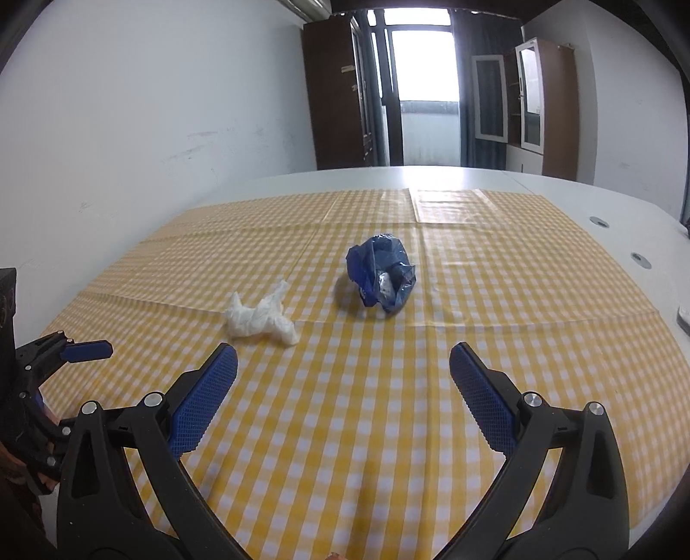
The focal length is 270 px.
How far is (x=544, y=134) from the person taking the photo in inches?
59.12

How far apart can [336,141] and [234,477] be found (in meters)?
2.442

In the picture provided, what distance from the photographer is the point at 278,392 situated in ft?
0.714

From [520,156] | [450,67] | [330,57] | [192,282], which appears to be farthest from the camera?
[450,67]

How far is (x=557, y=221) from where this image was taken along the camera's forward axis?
1.513 ft

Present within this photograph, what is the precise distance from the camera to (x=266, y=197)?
0.786 meters

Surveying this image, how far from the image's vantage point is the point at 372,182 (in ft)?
2.622

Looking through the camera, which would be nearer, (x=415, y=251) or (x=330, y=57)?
(x=415, y=251)

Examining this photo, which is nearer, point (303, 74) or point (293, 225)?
point (293, 225)

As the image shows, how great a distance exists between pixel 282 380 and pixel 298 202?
0.552m

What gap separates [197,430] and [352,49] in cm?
251.3

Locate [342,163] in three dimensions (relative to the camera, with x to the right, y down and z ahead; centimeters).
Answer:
(-1.0, -101.4, 229.4)

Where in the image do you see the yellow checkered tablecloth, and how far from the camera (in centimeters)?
[495, 301], 28.3 centimeters

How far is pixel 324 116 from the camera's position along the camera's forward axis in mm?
2071

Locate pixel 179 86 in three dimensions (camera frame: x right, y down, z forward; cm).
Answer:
(-66.0, -75.5, 70.8)

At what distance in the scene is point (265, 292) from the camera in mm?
355

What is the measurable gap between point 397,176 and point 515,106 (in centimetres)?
246.4

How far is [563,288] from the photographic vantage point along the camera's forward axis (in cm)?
27.7
